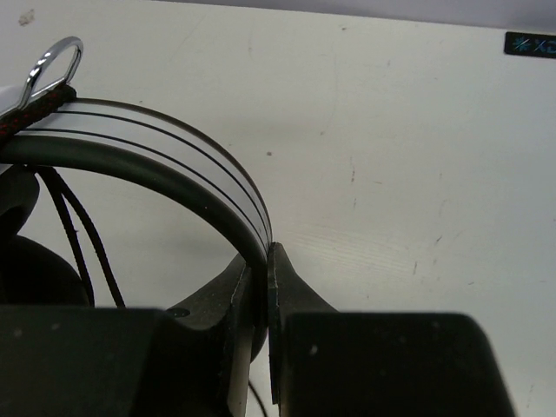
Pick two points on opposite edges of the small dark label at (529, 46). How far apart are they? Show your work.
Real span ≈ 3.0 cm
Endpoints: (529, 56), (531, 34)
Span in the image = √((531 − 529)² + (56 − 34)²) = 22 px
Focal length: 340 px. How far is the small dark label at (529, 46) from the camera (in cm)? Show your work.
Distance = focal length × real span / span in the image = 340 × 3.0 / 22 = 46.4 cm
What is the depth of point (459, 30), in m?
0.448
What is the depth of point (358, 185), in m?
0.428
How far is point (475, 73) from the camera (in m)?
0.434
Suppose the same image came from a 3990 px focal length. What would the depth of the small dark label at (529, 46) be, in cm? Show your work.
Distance = focal length × real span / span in the image = 3990 × 3.0 / 22 = 544.1 cm
